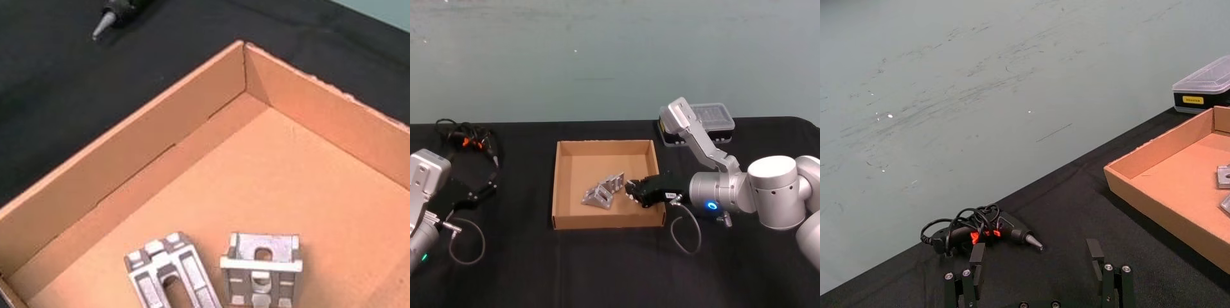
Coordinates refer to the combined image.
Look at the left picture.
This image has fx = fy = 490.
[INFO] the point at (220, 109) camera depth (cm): 33.3
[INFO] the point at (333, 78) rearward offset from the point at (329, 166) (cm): 5.1
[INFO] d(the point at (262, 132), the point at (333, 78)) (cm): 7.0
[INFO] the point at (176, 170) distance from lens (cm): 30.3
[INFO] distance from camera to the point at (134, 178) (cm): 30.0
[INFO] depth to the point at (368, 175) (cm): 28.8
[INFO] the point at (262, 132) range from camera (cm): 31.7
